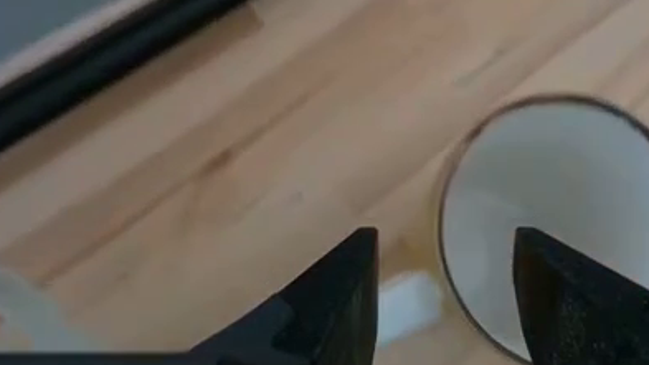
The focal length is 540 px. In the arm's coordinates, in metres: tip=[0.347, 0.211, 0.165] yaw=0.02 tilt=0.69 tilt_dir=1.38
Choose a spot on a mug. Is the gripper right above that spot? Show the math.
Mug: at (560, 167)
Where the gripper would land: (398, 290)
Offset right in the image: about 0.054 m
Offset up in the image: about 0.040 m
Image right, in the arm's axes = (cos(yaw), sin(yaw)) = (cos(0.02), sin(0.02)) = (1.000, 0.020)
Image up, in the arm's axes = (-sin(yaw), cos(yaw)) = (-0.020, 1.000)
Move = offset right * image right + offset up * image up = 0.054 * (1.000, 0.020) + 0.040 * (-0.020, 1.000) = (0.053, 0.041) m
Goal = tip + move = (0.347, 0.211) + (0.053, 0.041) = (0.400, 0.252) m
Distance to move = sqrt(0.053^2 + 0.041^2) = 0.067 m
Lined up (within 0.02 m)? 0.067 >= 0.02, so no
